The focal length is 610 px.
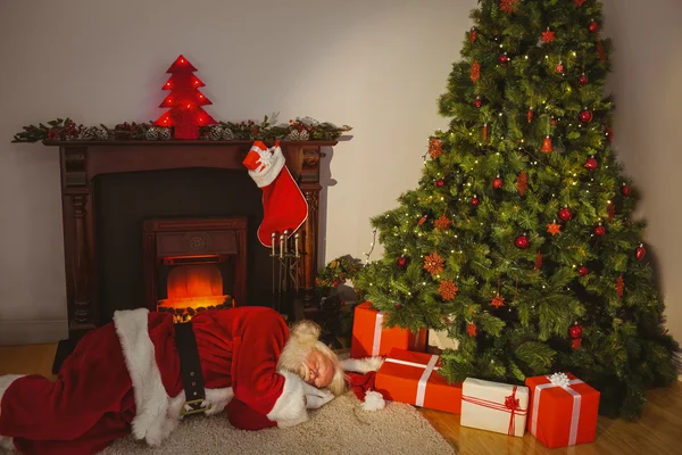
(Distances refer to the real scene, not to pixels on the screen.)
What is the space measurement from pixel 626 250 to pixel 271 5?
2446 millimetres

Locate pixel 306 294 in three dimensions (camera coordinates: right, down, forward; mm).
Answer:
(-221, 424, 3887)

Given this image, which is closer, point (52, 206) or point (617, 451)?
point (617, 451)

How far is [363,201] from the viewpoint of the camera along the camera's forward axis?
410 centimetres

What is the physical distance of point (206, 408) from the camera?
8.66ft

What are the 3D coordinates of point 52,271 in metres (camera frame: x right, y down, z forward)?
(-1.72, 0.26, 3.63)

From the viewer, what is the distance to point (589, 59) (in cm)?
290

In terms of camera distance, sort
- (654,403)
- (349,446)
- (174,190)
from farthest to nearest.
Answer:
(174,190), (654,403), (349,446)

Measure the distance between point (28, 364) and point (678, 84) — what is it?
3805 millimetres

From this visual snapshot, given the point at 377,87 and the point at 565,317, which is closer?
the point at 565,317

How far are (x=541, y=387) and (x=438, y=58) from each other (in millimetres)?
2310

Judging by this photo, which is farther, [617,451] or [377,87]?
[377,87]

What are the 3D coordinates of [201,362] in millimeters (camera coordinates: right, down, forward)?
(-595, 576, 2605)

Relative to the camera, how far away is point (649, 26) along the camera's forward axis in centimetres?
337

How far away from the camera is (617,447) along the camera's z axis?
8.63 ft

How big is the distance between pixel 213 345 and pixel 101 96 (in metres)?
1.71

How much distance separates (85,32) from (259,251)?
5.33 ft

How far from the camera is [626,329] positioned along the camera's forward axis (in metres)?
3.04

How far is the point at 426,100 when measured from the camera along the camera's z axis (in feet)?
13.4

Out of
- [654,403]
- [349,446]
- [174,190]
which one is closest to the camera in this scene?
[349,446]

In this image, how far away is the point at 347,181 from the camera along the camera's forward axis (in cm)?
405

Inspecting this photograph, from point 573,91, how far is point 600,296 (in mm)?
1030

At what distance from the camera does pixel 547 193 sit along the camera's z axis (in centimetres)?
289
